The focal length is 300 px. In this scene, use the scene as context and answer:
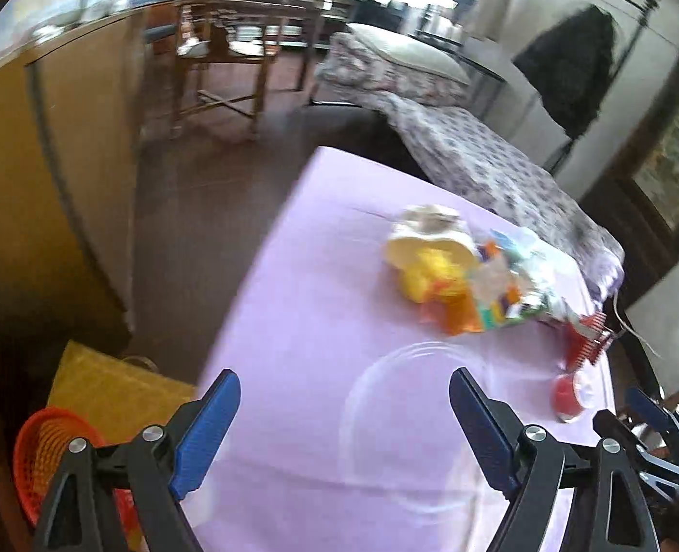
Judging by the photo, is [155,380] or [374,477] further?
[155,380]

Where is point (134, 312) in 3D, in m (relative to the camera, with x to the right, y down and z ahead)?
(-0.566, 0.092, 0.677)

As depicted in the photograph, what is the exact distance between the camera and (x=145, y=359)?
0.615m

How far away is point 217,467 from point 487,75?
224.9 centimetres

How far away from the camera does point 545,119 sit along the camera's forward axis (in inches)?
48.13

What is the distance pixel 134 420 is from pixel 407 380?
492mm

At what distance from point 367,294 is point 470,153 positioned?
0.925 m

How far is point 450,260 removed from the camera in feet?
0.837

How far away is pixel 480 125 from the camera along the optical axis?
134.0cm

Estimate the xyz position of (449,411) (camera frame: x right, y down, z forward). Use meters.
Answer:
(0.090, 0.110, 0.214)

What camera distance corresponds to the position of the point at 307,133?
1426 mm

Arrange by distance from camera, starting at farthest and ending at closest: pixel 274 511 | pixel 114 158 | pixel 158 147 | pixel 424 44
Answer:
pixel 424 44 → pixel 158 147 → pixel 114 158 → pixel 274 511

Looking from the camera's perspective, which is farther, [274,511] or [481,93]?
[481,93]

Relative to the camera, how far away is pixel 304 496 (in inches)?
6.05

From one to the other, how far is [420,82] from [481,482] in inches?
62.63

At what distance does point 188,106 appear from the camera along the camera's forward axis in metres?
1.361

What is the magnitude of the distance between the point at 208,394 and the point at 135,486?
0.151 ft

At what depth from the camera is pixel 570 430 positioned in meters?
0.223

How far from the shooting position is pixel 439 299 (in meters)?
0.254

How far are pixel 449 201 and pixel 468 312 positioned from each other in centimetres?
21.2

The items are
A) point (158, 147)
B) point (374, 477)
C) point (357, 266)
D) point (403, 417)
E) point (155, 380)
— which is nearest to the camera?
point (374, 477)

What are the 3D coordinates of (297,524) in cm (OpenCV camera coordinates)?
(-2.8, 15.8, 14.0)

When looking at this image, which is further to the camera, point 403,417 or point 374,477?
point 403,417
